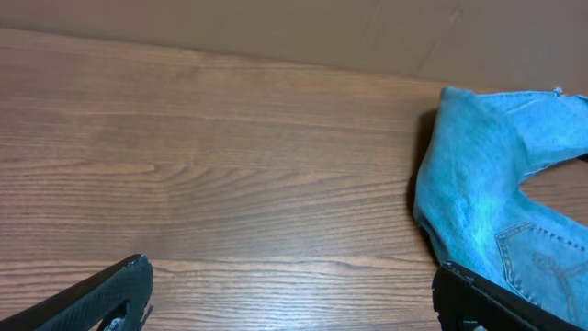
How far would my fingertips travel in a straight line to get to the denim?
43.7 cm.
